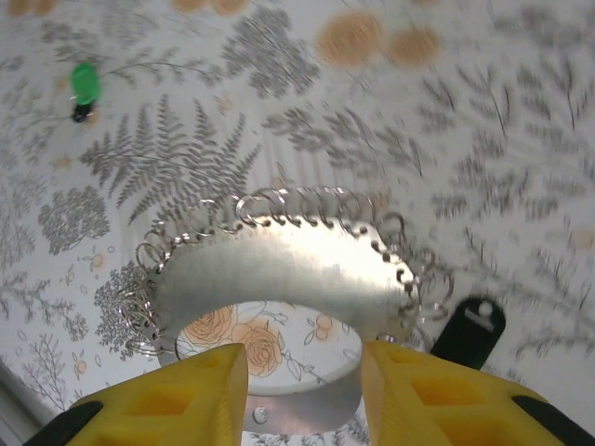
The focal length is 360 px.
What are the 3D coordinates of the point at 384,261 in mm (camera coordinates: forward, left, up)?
(194, -45, -21)

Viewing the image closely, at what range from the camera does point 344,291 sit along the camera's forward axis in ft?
0.647

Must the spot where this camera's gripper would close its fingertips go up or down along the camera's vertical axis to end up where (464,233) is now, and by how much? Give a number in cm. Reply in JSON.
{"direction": "up", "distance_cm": 3.0}

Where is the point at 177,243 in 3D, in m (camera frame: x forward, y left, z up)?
(0.239, 0.081, -0.014)

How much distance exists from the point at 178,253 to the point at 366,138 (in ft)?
0.458

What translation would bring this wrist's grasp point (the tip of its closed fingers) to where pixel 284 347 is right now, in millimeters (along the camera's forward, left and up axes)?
(108, 10, -34)

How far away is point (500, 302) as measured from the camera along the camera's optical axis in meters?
0.172

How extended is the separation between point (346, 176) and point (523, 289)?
0.351 ft

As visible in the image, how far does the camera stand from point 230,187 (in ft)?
0.774

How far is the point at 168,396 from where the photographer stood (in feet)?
0.234

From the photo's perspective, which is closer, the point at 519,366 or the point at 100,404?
the point at 100,404

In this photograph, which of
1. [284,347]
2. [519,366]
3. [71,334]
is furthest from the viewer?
[71,334]

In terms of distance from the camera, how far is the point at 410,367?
0.074 metres

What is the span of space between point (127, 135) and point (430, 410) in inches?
11.14

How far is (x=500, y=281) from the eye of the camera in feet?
0.572

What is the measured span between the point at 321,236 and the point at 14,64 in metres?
0.357

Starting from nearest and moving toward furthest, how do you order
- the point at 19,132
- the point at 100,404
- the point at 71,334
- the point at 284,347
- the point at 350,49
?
the point at 100,404 → the point at 284,347 → the point at 350,49 → the point at 71,334 → the point at 19,132

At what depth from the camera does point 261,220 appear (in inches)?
8.77

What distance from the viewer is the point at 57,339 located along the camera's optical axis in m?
0.254

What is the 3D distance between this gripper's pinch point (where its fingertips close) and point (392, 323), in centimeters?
10.5

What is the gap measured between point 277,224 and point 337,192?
40 mm

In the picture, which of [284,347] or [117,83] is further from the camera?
[117,83]

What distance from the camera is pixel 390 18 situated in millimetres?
226

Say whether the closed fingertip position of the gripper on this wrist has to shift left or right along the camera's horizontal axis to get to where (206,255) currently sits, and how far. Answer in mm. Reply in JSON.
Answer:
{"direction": "left", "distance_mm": 60}

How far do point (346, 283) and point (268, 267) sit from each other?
0.156 ft

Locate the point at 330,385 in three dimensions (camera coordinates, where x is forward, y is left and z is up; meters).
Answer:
(0.189, -0.016, -0.085)

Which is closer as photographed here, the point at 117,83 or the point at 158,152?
the point at 158,152
